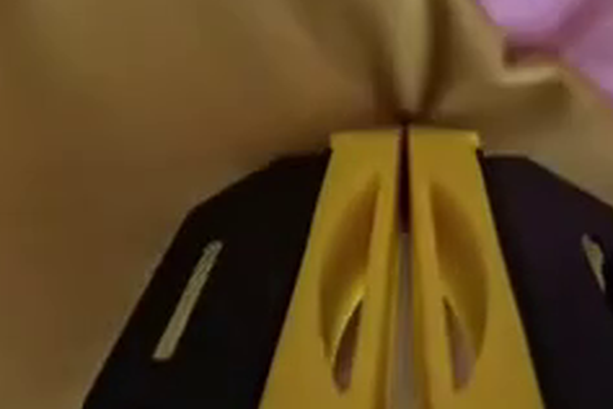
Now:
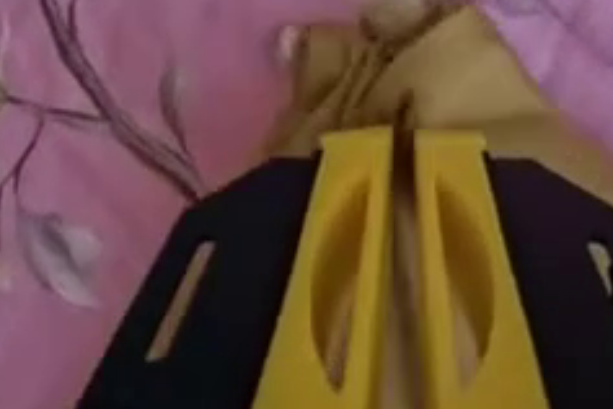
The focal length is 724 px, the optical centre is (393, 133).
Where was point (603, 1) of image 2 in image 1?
out of view
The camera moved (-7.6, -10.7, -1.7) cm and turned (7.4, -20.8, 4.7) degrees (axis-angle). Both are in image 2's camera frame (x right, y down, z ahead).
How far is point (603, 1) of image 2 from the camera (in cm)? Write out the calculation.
Same point in image 1: out of view, so can't triangulate
Estimated depth ~ 22.3 cm
